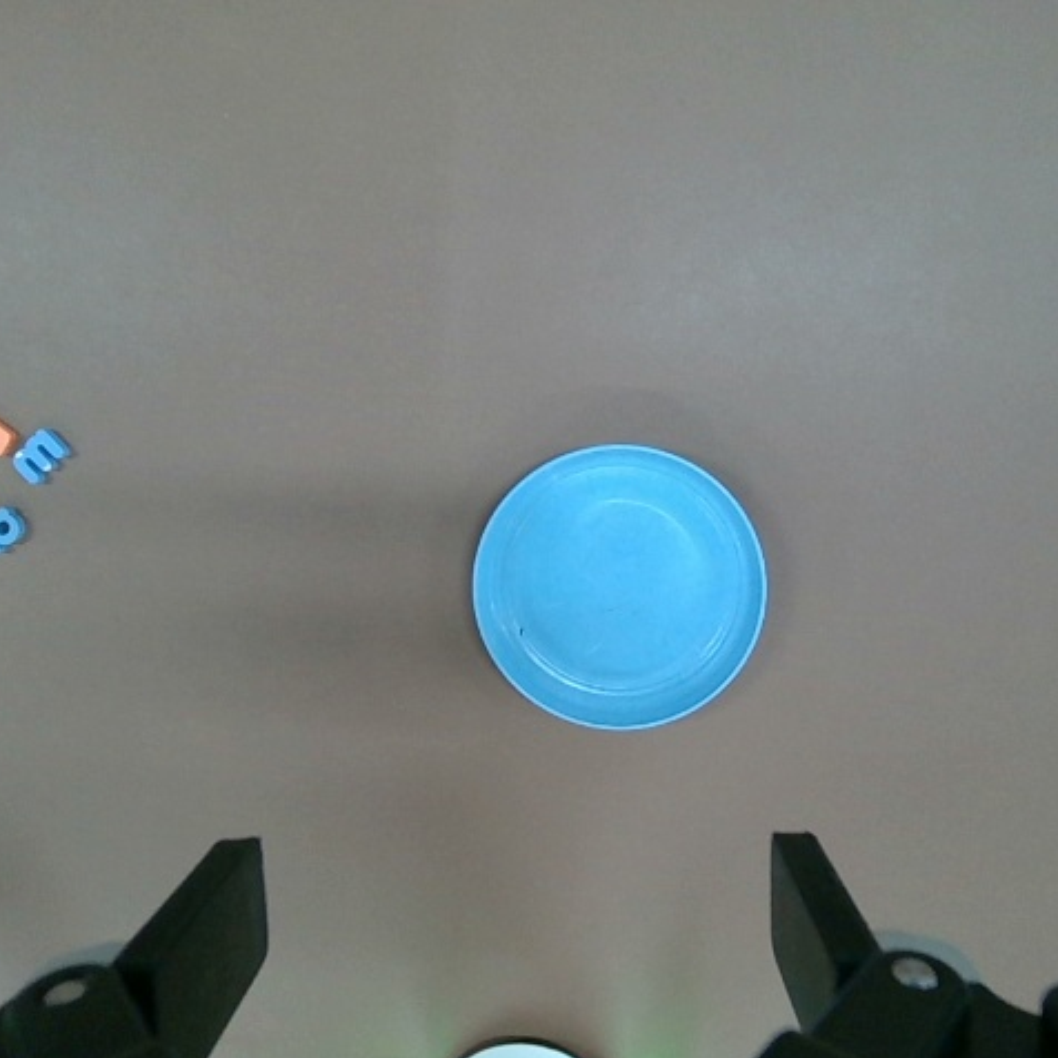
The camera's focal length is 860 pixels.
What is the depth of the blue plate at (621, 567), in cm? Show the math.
Real size ≈ 19.6 cm
Edge pixels: (474, 586), (765, 586)
Apparent size = 765 - 474 = 291 px
Distance from the camera = focal length × real size / apparent size = 860 × 19.6 / 291 = 57.9 cm
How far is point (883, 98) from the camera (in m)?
0.533
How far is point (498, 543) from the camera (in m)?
0.587
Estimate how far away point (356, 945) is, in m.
0.668
